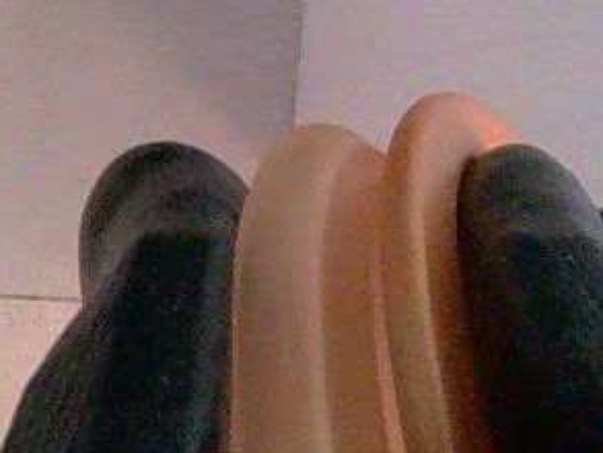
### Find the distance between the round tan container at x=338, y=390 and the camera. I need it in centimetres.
Depth: 6.7 cm.

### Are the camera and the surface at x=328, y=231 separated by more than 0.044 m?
yes

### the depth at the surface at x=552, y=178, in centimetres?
Roughly 8.8 cm from the viewpoint.

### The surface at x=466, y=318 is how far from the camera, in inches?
I'd estimate 3.0 in.

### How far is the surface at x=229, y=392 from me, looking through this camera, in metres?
About 0.068 m from the camera.

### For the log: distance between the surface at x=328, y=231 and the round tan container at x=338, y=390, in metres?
~0.019 m

